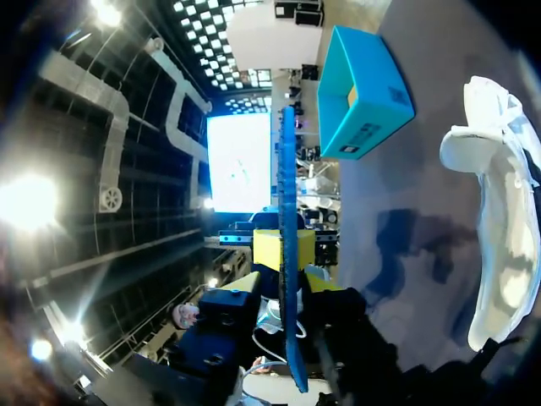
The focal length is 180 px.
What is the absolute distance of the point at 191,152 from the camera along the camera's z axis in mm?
5976

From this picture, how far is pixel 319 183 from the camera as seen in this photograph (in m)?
2.790

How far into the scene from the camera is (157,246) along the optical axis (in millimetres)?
4734

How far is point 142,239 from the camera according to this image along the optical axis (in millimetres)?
4193

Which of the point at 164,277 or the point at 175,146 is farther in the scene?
the point at 175,146

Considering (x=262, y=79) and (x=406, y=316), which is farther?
(x=262, y=79)

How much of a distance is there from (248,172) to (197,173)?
5648mm

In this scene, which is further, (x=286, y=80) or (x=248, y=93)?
(x=248, y=93)

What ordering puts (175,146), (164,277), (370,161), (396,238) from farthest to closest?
(175,146), (164,277), (370,161), (396,238)

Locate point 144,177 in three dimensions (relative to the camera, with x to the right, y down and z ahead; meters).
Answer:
(-4.236, -0.947, 4.233)

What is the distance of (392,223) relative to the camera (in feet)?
1.272

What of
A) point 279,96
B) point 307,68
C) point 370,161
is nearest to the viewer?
point 370,161

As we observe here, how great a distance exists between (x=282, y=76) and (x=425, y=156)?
6.911 metres

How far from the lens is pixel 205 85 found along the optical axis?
18.934 ft

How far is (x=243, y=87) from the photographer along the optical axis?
19.817ft

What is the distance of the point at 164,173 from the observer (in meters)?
4.950

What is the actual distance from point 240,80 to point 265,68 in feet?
4.192

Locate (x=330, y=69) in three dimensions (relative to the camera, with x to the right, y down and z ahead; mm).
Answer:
(166, -480, 466)

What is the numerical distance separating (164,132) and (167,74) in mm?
2364

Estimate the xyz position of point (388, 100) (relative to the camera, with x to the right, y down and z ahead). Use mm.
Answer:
(207, -210, 255)

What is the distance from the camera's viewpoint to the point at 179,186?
18.456 ft

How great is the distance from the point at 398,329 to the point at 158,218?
20.591 feet

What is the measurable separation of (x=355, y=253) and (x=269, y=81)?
720.7 centimetres
